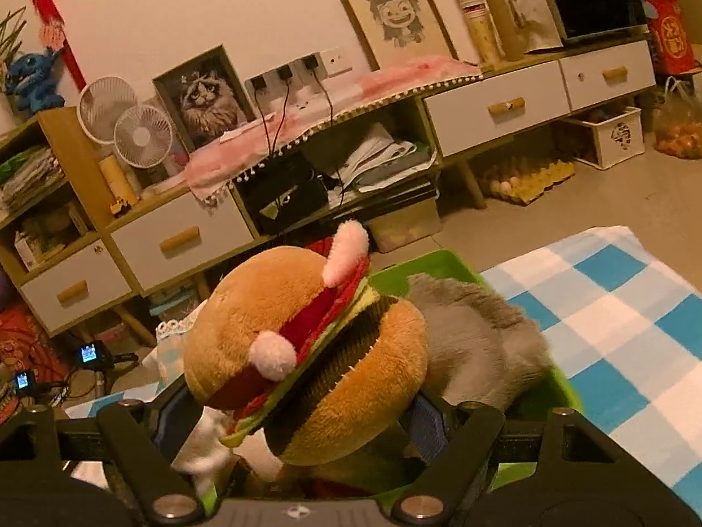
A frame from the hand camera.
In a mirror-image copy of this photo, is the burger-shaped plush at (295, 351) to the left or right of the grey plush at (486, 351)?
right

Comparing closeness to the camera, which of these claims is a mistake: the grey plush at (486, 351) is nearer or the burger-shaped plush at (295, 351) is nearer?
the grey plush is nearer

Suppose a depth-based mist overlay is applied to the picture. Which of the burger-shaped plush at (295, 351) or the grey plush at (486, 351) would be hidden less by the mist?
the burger-shaped plush

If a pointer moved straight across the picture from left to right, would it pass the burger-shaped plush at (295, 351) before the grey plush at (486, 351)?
yes

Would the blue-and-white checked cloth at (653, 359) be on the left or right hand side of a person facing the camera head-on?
left

